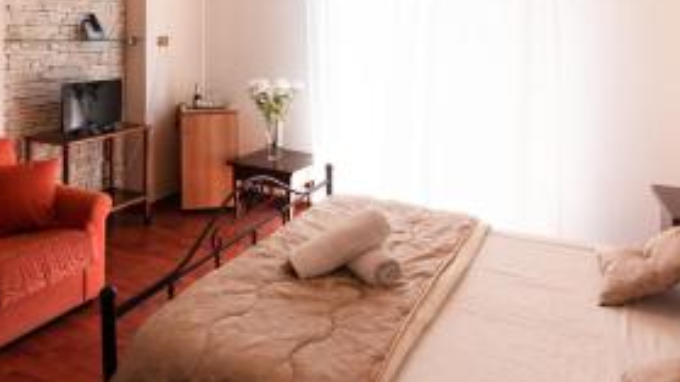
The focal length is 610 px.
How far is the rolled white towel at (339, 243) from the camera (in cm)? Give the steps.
Edge pixels: (291, 270), (386, 218)
Physical size ≈ 37.3 cm
Size in the image = √((386 − 291)² + (270 − 218)²) = 108 px
Distance from the camera = focal length × physical size / size in the image = 610 × 37.3 / 108 = 210.7 cm
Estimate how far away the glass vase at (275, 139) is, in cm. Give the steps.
Edge pixels: (274, 118), (272, 161)
Physical size ≈ 32.4 cm
Size in the image = √((274 − 272)² + (161 − 118)²) = 43 px
Distance from the camera = focal length × physical size / size in the image = 610 × 32.4 / 43 = 459.6 cm
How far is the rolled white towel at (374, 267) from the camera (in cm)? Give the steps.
Edge pixels: (347, 267), (400, 267)
Physical size ≈ 17.5 cm
Size in the image = 400 − 347 = 53 px
Distance from the camera = focal length × physical size / size in the image = 610 × 17.5 / 53 = 201.4 cm
